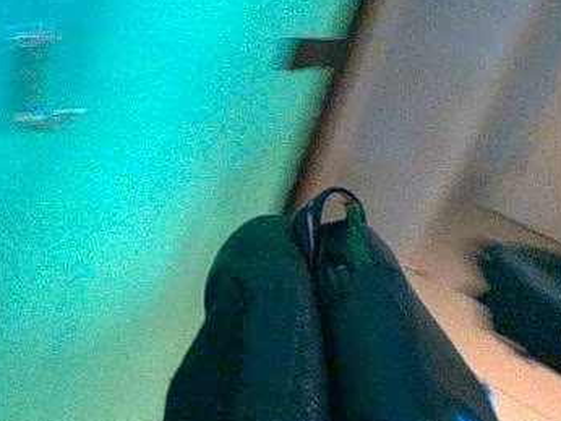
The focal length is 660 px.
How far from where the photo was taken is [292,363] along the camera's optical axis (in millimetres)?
65

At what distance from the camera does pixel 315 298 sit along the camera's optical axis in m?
0.077

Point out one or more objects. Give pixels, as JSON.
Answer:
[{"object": "thin metal key ring", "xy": [328, 204]}]

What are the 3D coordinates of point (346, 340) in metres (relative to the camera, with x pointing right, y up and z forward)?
(0.007, -0.013, 0.068)

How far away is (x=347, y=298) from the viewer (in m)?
0.073

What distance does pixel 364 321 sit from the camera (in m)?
0.070

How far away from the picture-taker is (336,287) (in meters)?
0.076

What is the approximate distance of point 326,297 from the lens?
7.6cm

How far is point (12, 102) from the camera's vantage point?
16.9 cm

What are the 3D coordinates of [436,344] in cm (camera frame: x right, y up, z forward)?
(1.6, -1.4, 6.8)

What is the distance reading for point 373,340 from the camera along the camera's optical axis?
67 mm
